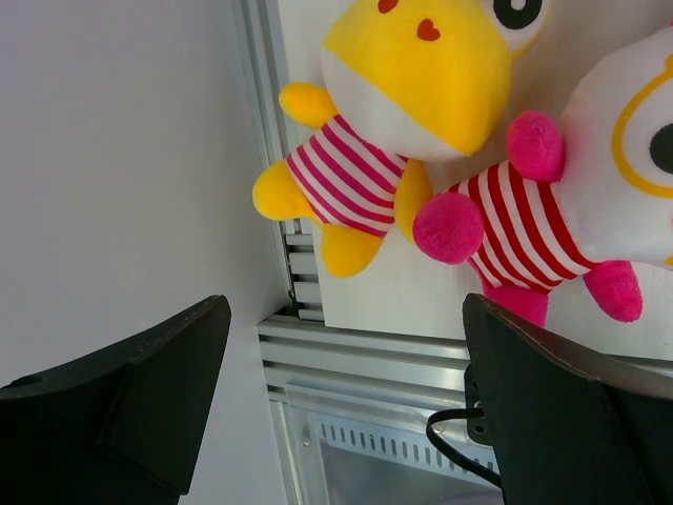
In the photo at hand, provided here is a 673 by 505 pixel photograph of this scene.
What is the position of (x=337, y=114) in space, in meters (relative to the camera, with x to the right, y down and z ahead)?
(-0.003, -0.090, 0.265)

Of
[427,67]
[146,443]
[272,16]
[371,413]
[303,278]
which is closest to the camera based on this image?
[146,443]

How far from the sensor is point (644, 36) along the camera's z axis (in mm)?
224

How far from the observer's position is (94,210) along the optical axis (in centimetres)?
28.0

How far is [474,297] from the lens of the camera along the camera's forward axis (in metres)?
0.139

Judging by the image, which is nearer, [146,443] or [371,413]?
[146,443]

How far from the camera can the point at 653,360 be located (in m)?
0.267

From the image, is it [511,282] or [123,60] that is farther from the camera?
[123,60]

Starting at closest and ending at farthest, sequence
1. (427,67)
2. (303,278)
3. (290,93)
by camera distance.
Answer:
(427,67), (290,93), (303,278)

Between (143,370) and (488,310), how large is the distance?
94 mm

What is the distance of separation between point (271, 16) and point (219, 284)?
0.776 feet

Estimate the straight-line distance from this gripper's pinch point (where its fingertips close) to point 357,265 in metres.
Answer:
0.121

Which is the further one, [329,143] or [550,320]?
[550,320]

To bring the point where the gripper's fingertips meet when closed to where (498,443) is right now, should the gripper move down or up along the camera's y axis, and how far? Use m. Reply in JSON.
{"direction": "down", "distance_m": 0.035}

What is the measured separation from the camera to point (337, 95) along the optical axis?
0.241 metres

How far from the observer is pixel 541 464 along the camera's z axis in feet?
0.294

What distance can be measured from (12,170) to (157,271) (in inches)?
4.63

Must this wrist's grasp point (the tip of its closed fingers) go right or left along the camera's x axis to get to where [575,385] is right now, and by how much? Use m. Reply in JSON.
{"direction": "right", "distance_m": 0.043}

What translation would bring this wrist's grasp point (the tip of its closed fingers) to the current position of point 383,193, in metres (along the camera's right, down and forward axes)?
(0.025, -0.057, 0.108)

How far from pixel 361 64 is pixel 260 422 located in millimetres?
370

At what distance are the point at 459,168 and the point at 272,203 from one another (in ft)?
0.426

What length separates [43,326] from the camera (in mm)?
253

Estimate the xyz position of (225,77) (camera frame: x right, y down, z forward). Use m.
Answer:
(-0.109, -0.165, 0.384)

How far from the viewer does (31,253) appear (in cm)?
24.7

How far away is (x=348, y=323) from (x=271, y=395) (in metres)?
0.141

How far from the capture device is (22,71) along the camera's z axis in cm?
24.1

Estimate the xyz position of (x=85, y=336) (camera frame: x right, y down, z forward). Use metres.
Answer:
(-0.174, 0.056, 0.276)
